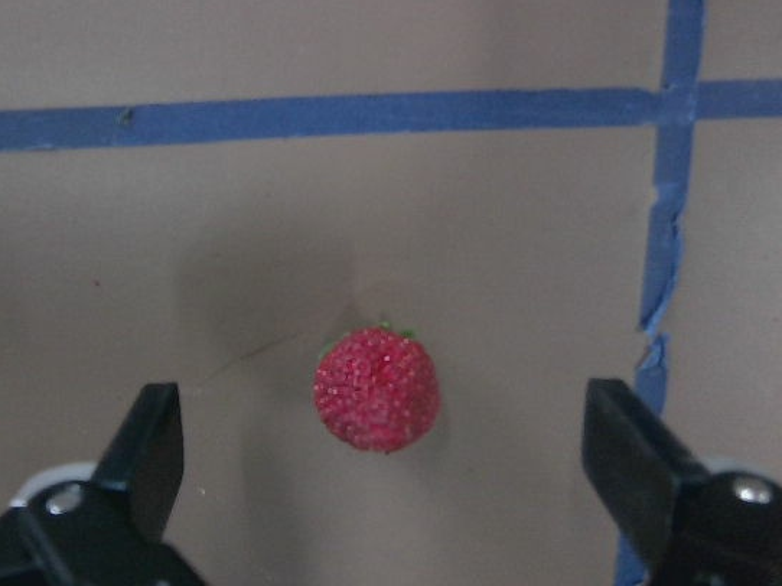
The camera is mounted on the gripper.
Query: Exceeds 50 millimetres in width: the strawberry? (Y/N)
Result: N
